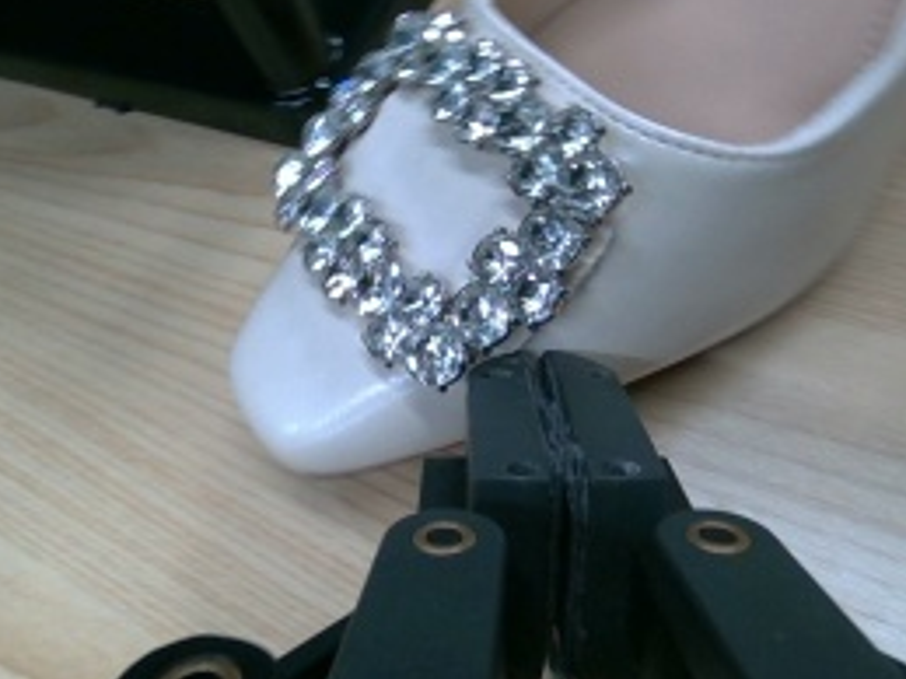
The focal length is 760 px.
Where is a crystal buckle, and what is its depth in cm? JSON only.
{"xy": [435, 327], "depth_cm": 10.1}
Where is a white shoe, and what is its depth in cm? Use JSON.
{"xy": [746, 64], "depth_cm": 14.7}
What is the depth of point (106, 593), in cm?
13.9
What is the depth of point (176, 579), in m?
0.137
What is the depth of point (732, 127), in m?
0.143
